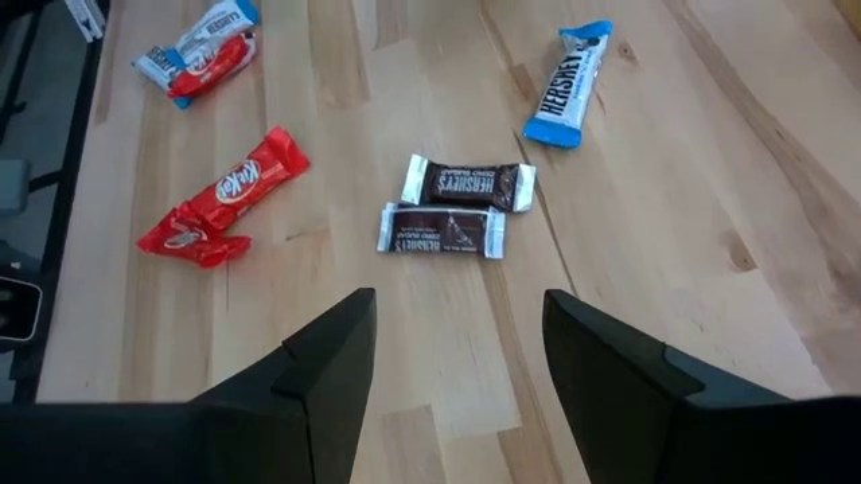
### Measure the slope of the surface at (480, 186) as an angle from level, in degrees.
2

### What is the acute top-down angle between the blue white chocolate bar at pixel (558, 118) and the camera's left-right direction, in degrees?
67

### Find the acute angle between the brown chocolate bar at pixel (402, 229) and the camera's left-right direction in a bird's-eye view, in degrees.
10

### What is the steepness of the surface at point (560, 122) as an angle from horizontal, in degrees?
14

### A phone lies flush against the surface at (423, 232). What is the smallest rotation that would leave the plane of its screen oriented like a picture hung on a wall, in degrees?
80

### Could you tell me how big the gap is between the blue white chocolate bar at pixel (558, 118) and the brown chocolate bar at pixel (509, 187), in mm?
16

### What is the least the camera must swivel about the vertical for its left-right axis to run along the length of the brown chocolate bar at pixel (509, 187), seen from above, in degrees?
13

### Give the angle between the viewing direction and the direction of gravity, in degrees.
27

